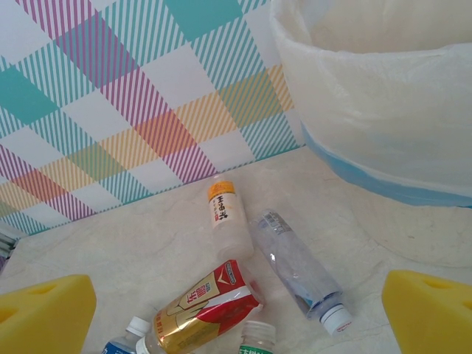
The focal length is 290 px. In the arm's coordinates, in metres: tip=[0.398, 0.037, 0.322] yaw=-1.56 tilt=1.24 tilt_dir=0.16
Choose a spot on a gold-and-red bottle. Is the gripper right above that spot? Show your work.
Gold-and-red bottle: at (206, 306)
Where the gripper would land: below the picture
Gap right in the picture ≈ -0.148 m
Gap up in the picture ≈ 0.091 m
Picture right, in the arm's axes = (cos(yaw), sin(yaw)) = (cos(-1.56), sin(-1.56)) = (0.011, -1.000)
Picture up, in the arm's axes = (-sin(yaw), cos(yaw)) = (1.000, 0.011)
Move = gap right × picture right + gap up × picture up = -0.148 × (0.011, -1.000) + 0.091 × (1.000, 0.011) = (0.089, 0.149) m
Goal = tip + move = (0.398, 0.037) + (0.089, 0.149) = (0.487, 0.186) m
Length of the move = √(0.089² + 0.149²) = 0.174 m
Lined up (within 0.02 m)? 0.174 ≥ 0.02, so no
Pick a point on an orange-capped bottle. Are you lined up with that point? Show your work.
Orange-capped bottle: at (225, 217)
Where the gripper would land: below the picture
Gap right in the picture ≈ -0.127 m
Gap up in the picture ≈ 0.222 m
Picture right, in the arm's axes = (cos(yaw), sin(yaw)) = (cos(-1.56), sin(-1.56)) = (0.011, -1.000)
Picture up, in the arm's axes = (-sin(yaw), cos(yaw)) = (1.000, 0.011)
Move = gap right × picture right + gap up × picture up = -0.127 × (0.011, -1.000) + 0.222 × (1.000, 0.011) = (0.221, 0.129) m
Goal = tip + move = (0.398, 0.037) + (0.221, 0.129) = (0.619, 0.166) m
Length of the move = √(0.221² + 0.129²) = 0.256 m
Lined up (within 0.02 m)? 0.256 ≥ 0.02, so no
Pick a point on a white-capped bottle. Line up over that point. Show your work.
White-capped bottle: at (295, 265)
Where the gripper would land: below the picture
Gap right in the picture ≈ -0.034 m
Gap up in the picture ≈ 0.130 m
Picture right, in the arm's axes = (cos(yaw), sin(yaw)) = (cos(-1.56), sin(-1.56)) = (0.011, -1.000)
Picture up, in the arm's axes = (-sin(yaw), cos(yaw)) = (1.000, 0.011)
Move = gap right × picture right + gap up × picture up = -0.034 × (0.011, -1.000) + 0.130 × (1.000, 0.011) = (0.130, 0.035) m
Goal = tip + move = (0.398, 0.037) + (0.130, 0.035) = (0.528, 0.072) m
Length of the move = √(0.130² + 0.035²) = 0.135 m
Lined up to begin with (within 0.02 m)? 0.135 ≥ 0.02, so no
